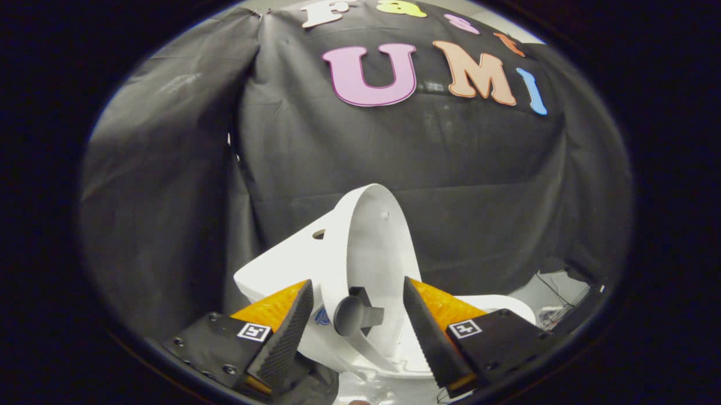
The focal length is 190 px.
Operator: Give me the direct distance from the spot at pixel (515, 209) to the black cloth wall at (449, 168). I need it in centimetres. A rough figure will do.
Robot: Straight line: 40 centimeters.
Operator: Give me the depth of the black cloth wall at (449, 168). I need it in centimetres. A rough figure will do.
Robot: About 58 centimeters.
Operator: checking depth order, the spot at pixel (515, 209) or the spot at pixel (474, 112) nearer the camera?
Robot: Going with the spot at pixel (474, 112).
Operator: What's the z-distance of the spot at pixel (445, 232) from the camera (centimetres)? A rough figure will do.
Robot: Roughly 64 centimeters from the viewpoint.
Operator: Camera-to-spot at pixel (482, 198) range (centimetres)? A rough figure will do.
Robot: Estimated at 60 centimeters.
